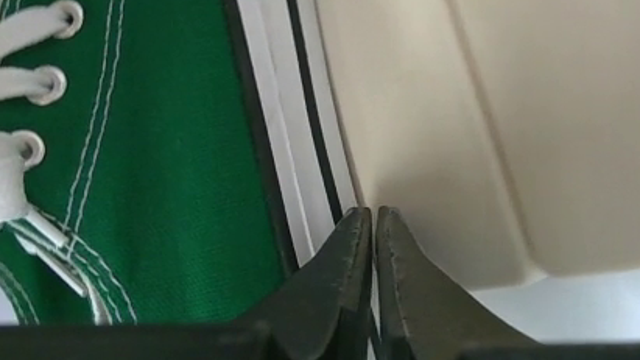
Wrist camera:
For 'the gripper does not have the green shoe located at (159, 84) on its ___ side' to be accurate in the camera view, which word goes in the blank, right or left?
right

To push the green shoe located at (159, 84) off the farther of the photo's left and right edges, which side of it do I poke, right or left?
left

